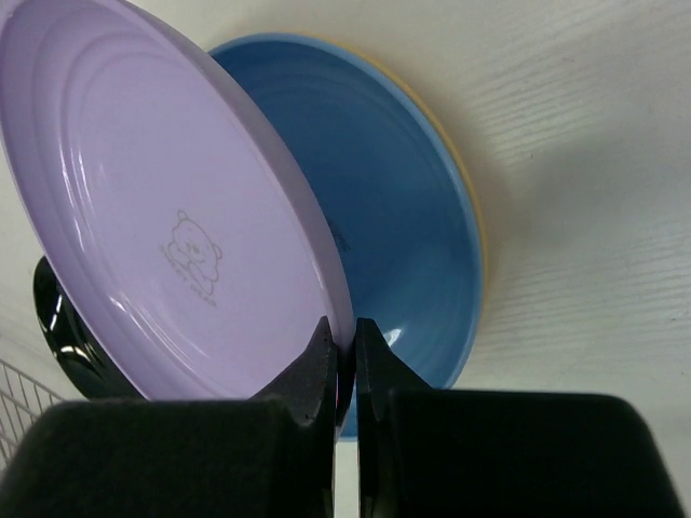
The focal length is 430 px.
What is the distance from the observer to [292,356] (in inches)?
6.74

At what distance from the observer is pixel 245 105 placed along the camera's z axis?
11.1 cm

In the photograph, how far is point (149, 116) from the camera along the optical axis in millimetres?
153

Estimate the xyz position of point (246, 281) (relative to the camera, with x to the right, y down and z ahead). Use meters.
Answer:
(-0.041, 0.008, 0.169)

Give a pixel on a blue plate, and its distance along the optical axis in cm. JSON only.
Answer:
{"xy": [400, 227], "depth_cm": 19.6}

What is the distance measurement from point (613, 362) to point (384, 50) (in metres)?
0.165

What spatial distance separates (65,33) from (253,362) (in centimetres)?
14.2

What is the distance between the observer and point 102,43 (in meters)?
0.142

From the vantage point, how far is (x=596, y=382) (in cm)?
18.5

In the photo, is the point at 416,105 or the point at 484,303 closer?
the point at 416,105

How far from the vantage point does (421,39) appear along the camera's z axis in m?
0.173

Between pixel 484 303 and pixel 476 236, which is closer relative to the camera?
pixel 476 236

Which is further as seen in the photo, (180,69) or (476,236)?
(476,236)

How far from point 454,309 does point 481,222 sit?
3.9 centimetres

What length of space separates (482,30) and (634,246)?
102mm

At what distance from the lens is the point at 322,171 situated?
20.7 centimetres

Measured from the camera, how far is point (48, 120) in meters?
0.177

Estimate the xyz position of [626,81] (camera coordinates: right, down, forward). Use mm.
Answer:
(96, -63, 146)
